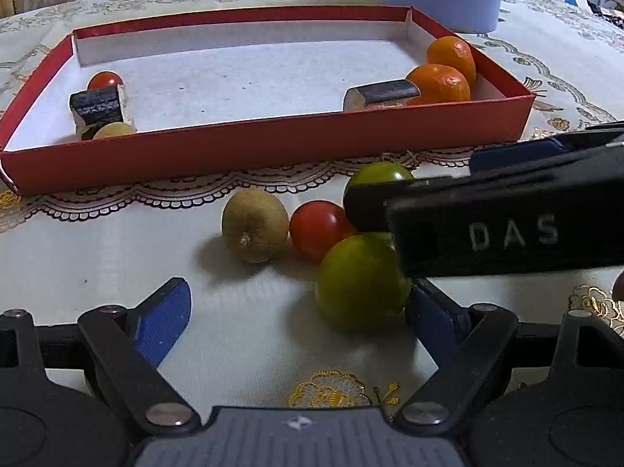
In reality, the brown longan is 2.7 cm wide.
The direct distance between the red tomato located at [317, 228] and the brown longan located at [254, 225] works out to 2.5 cm.
